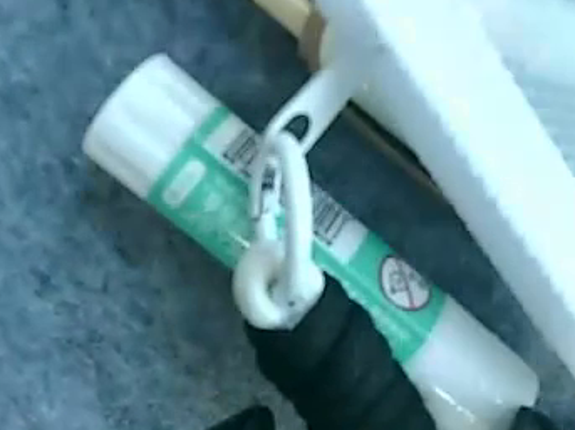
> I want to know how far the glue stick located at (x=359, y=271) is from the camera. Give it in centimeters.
11.6
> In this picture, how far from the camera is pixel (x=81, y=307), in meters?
0.132
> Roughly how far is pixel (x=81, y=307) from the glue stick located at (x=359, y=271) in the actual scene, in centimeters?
5.0
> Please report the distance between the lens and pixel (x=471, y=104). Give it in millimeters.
97
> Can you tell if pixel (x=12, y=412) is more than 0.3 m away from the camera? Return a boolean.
false
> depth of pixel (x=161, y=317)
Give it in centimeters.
13.2
